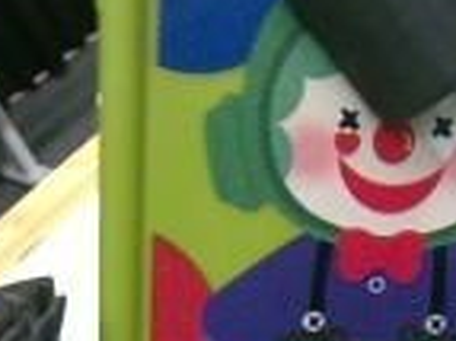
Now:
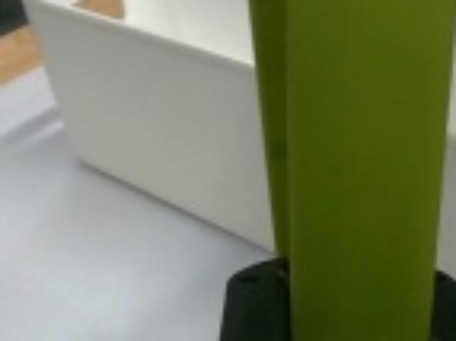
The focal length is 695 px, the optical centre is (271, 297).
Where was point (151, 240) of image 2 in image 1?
hidden
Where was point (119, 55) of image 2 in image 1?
hidden
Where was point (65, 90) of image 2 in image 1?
hidden
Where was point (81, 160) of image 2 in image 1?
hidden
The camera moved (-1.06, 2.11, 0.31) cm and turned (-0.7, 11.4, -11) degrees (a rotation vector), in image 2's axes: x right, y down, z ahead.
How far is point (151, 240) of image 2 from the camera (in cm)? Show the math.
Same point in image 1: hidden, so can't triangulate
Estimated depth ≈ 32.7 cm
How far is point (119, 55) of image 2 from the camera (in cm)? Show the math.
Same point in image 1: hidden, so can't triangulate
Estimated depth ≈ 28.9 cm
